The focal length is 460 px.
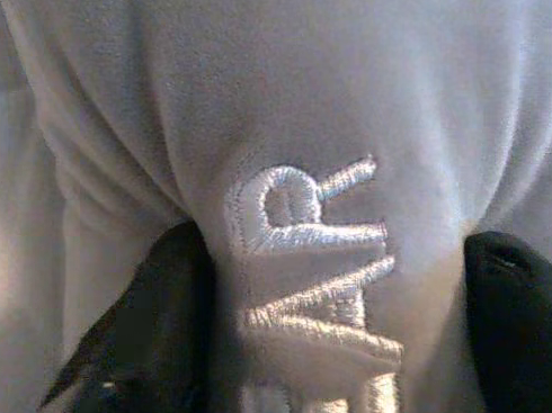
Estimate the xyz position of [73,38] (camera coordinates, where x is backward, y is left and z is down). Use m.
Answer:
(-0.076, 0.033, -0.027)

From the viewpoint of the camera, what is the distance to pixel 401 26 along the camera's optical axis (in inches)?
2.88

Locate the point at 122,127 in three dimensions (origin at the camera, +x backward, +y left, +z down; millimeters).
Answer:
(-81, 27, -14)

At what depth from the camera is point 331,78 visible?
7.1 centimetres

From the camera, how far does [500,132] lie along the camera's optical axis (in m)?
0.084

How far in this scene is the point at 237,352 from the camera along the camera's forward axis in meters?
0.073

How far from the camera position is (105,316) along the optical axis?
0.221 feet

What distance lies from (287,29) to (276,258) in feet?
0.115

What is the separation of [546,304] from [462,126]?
3.3 centimetres

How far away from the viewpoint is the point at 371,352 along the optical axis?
0.070 metres

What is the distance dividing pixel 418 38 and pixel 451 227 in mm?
32

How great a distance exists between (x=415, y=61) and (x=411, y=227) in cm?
2.7

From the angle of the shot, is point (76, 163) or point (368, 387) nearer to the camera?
point (368, 387)

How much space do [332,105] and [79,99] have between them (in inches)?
1.75

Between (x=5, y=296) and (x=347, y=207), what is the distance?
3.71 inches

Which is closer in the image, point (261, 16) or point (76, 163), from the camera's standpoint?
point (261, 16)

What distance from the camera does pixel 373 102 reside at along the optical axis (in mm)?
72

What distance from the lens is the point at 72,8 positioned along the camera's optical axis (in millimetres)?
74

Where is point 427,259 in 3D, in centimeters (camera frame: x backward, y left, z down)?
(-7.4, -2.5, 0.9)

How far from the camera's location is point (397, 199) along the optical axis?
0.074m
